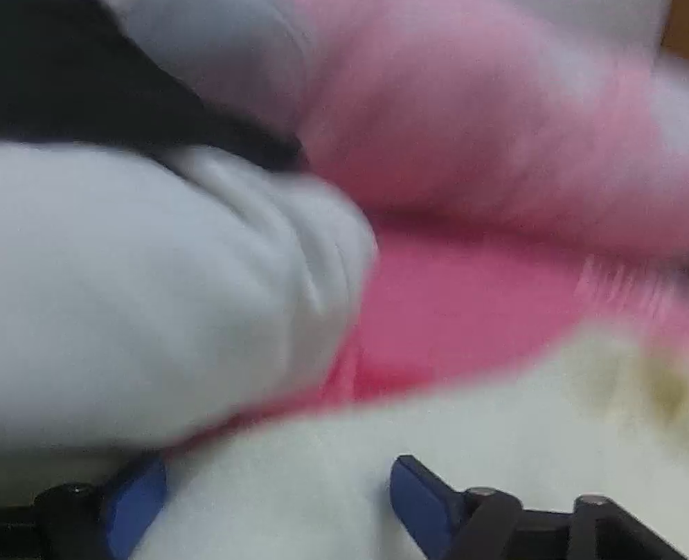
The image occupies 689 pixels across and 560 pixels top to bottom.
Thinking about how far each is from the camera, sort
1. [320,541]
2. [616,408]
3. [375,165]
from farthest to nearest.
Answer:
[375,165], [616,408], [320,541]

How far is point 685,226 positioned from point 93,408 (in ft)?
1.77

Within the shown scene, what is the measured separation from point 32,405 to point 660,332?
436 mm

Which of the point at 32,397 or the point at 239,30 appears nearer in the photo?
the point at 32,397

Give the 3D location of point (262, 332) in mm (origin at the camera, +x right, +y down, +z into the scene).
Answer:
(-19, 12, 116)

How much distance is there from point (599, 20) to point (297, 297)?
8.497ft

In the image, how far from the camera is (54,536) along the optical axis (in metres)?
0.07

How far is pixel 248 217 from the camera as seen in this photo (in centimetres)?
13.2

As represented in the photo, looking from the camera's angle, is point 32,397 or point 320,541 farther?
point 320,541

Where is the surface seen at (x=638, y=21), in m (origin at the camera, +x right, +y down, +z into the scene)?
(1.468, -1.298, 2.008)

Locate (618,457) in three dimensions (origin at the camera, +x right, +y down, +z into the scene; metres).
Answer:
(0.117, 0.069, 0.185)

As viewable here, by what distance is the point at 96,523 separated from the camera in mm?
77

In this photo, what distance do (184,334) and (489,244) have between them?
317 millimetres

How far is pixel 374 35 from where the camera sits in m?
0.29

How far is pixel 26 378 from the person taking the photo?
73 millimetres

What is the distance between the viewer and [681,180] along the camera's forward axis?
41.2 centimetres

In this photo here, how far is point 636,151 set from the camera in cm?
38.6

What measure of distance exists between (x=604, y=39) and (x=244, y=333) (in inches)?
103.07

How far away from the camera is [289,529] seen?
0.12 meters

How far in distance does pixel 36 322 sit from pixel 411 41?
0.929ft

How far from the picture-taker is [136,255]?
95mm

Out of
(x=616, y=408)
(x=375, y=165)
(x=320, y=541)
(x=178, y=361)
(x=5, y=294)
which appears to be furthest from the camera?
(x=375, y=165)

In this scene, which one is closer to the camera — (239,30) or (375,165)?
(239,30)
